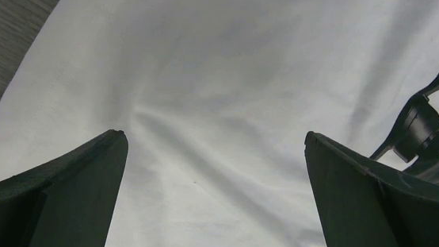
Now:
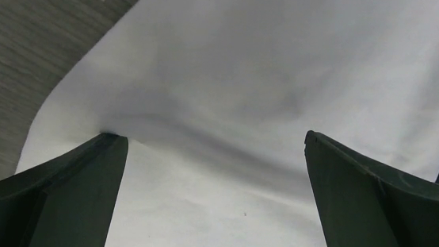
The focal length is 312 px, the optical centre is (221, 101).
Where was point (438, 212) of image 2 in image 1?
on the gripper
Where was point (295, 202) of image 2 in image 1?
hidden
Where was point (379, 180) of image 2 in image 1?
on the gripper
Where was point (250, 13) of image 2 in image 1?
out of view
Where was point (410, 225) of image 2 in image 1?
on the gripper
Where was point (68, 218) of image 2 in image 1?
on the gripper
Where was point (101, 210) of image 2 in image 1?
on the gripper
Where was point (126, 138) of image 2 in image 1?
on the gripper
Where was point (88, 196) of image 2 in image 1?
on the gripper
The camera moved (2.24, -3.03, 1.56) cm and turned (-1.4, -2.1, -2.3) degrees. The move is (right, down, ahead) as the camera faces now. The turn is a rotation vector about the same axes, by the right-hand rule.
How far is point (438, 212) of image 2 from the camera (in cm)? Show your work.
Match in image 1: it moves with the camera, so can't triangulate
Depth ~ 6.0 cm
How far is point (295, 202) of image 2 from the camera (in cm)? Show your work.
Match in image 1: hidden, so can't triangulate
Depth ~ 19.2 cm
